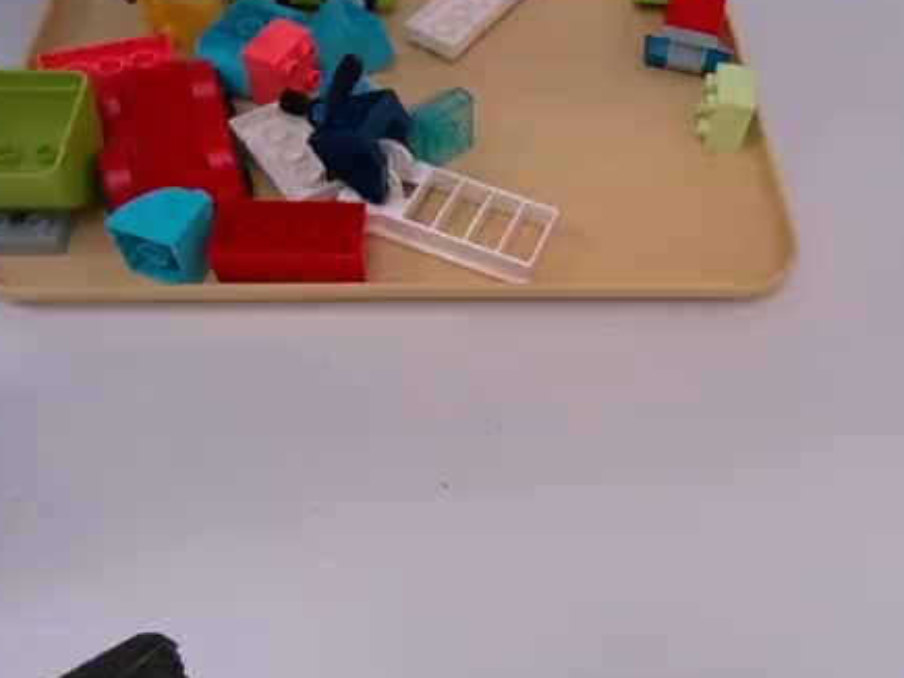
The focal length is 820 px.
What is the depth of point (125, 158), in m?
0.356
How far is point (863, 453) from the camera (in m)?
0.354
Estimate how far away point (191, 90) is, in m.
0.382
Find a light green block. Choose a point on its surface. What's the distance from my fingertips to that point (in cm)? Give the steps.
Where the fingertips would meet: at (576, 676), depth ≈ 9.5 cm
Light green block: at (726, 108), depth ≈ 41.6 cm
Ahead = object depth - fingertip depth = 41.6 - 9.5 = 32.1 cm
Right of the fingertips ≈ 7.9 cm
Down from the fingertips ≈ -17.3 cm
Distance = sqrt(ahead^2 + right^2 + down^2) = sqrt(32.1^2 + 7.9^2 + (-17.3)^2) = 37.3 cm
